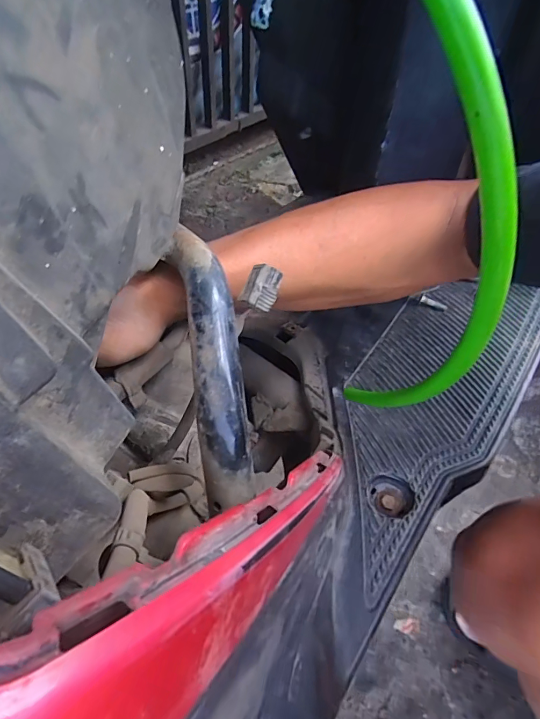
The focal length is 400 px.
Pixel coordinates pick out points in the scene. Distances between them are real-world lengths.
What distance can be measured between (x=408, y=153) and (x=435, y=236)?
15.4 cm

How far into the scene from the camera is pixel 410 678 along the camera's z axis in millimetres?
572

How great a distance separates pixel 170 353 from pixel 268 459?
225 millimetres

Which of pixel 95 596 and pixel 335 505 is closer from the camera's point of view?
pixel 95 596

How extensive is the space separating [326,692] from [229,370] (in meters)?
0.164

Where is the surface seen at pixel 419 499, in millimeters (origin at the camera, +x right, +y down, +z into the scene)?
(102, 97, 324)

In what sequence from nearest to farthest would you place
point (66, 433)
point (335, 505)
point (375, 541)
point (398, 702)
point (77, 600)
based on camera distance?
point (77, 600)
point (66, 433)
point (335, 505)
point (375, 541)
point (398, 702)

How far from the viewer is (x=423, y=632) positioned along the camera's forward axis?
1.930 ft

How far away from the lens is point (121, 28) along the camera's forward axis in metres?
0.121

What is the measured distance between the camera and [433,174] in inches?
15.69

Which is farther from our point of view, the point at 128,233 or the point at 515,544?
the point at 515,544

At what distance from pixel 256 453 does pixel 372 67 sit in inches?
15.71

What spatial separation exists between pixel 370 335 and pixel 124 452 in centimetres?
28.3

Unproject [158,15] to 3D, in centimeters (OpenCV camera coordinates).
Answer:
(-4.6, -14.1, 14.5)

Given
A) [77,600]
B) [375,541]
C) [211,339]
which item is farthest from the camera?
[375,541]

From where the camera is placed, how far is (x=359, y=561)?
0.289m

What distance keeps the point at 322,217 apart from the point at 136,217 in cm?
16.0

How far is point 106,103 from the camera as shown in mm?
123

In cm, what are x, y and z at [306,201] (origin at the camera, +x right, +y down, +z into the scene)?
(5.2, -25.1, 62.3)

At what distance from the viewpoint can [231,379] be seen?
20.3 centimetres

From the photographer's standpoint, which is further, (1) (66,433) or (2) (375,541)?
(2) (375,541)

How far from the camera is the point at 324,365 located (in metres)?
0.418

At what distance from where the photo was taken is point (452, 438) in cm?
36.0
